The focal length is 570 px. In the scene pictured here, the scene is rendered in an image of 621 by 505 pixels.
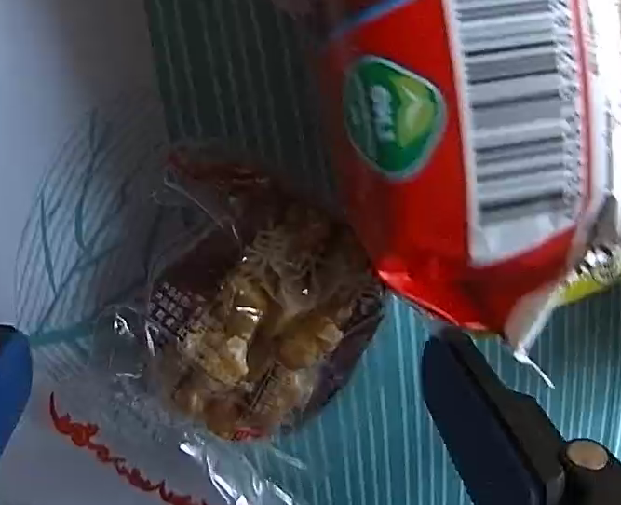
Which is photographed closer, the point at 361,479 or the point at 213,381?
the point at 213,381

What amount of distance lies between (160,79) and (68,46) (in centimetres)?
2.2

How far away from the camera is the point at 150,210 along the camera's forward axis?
0.123 metres

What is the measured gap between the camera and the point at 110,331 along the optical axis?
127 mm

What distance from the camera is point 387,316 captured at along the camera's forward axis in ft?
0.448

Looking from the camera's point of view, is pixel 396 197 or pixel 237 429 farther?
pixel 237 429

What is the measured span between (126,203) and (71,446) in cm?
6.6

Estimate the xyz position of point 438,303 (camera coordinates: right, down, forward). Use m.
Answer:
(0.016, 0.007, 0.072)

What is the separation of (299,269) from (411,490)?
88 mm

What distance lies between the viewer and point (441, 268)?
0.069m

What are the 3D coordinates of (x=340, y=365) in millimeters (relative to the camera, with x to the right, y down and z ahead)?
(6, 21, 107)

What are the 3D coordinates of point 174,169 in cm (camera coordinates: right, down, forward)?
(-2.9, -1.7, 11.7)

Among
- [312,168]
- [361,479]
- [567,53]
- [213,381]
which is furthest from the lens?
[361,479]

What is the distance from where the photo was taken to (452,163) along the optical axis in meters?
0.063

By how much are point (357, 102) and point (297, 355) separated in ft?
0.173

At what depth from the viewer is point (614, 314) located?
0.488 feet

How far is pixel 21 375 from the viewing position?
0.102 metres

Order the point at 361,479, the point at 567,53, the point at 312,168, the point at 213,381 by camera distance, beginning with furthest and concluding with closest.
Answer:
the point at 361,479 > the point at 312,168 > the point at 213,381 > the point at 567,53

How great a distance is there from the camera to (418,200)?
0.065 metres

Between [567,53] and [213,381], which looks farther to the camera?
[213,381]

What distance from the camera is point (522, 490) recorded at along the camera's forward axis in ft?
0.256

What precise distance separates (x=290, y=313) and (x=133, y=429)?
0.205 feet

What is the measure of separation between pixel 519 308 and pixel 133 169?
0.281 ft
